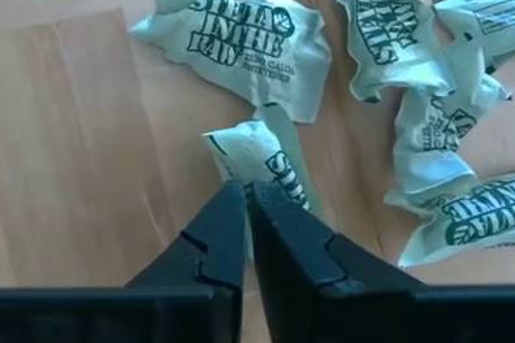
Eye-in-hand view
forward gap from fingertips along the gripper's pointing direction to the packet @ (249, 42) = 15 millimetres
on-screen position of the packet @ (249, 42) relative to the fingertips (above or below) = above
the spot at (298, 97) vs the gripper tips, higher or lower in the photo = higher
